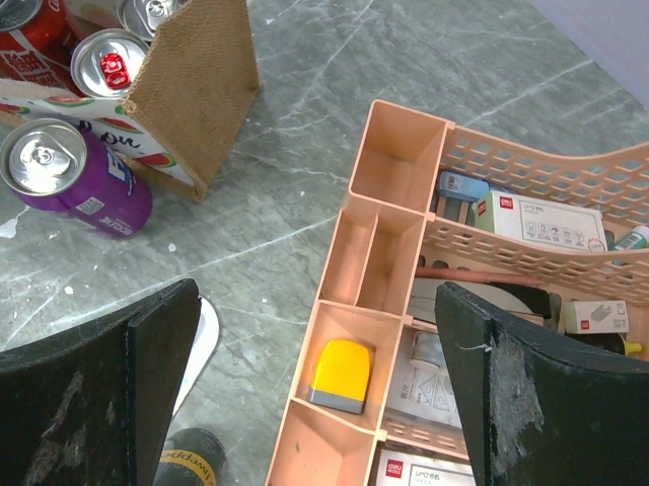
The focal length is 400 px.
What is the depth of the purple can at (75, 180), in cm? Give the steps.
Real span ≈ 5.6 cm
Edges: (64, 212), (92, 133)
Span in the image = √((92 − 64)² + (212 − 133)²) = 84 px
Depth = focal length × real span ÷ span in the image = 400 × 5.6 ÷ 84 = 26.7 cm
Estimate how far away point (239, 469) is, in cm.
33.5
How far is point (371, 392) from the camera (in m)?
0.30
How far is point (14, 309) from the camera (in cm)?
34.2
